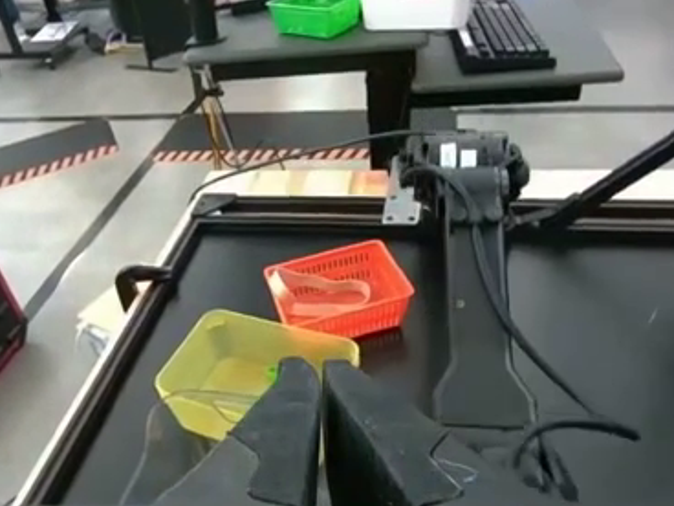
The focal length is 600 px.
### Roughly how much farther back than pixel (264, 376) is pixel (152, 145)? (Unit: mm) Tell me briefly.
2331 mm more distance.

### Roughly how much farther back than pixel (326, 209) is pixel (506, 61)? (Unit: mm) Tell me briefly.
190 mm more distance.

### Roughly how much farther back than pixel (508, 323) is pixel (647, 327)? (Unit: mm) Tell me briefly.
303 mm more distance.

### Please estimate how far pixel (647, 327) lies from pixel (136, 290). (Unit: mm) Tell me briefly.
Somewhere around 620 mm.

